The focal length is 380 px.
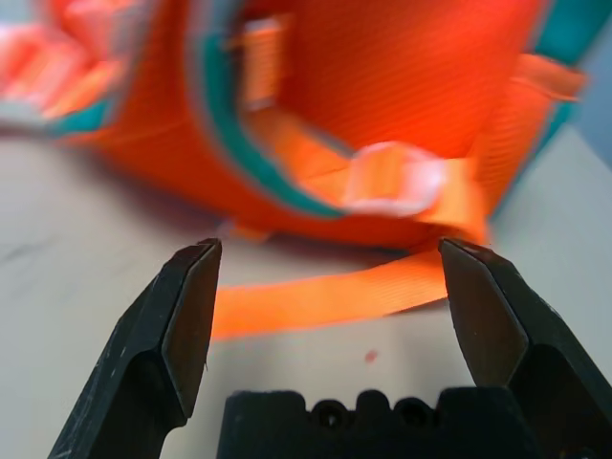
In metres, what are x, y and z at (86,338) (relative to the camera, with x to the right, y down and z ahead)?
(-0.087, 0.044, 0.152)

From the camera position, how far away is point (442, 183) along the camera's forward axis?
7.33 inches

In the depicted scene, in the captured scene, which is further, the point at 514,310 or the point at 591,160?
the point at 591,160

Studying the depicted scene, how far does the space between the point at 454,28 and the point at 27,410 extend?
0.755ft

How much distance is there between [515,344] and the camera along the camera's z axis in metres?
0.080

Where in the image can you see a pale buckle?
(396, 176)

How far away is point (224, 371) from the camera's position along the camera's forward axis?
0.159 metres

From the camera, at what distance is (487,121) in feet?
0.661

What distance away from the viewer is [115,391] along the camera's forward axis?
0.212 feet

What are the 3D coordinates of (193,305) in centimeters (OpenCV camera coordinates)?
(-2.7, 1.9, 9.5)

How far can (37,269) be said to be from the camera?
0.168m

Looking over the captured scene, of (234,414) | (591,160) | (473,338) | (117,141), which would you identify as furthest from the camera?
(591,160)

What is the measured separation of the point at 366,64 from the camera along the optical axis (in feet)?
0.556

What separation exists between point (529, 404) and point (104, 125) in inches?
6.52

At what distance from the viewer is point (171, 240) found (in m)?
0.195

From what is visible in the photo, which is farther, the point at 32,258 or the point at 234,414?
the point at 32,258

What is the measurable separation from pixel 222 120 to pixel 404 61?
92mm

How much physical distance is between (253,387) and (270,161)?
9.5 centimetres
